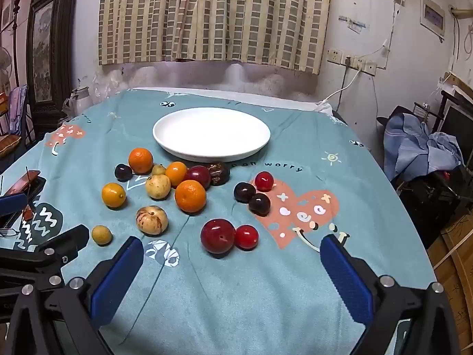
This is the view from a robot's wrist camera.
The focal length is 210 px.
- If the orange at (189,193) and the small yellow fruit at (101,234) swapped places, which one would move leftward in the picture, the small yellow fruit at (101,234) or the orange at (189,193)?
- the orange
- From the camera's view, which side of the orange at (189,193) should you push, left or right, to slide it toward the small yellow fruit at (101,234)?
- right
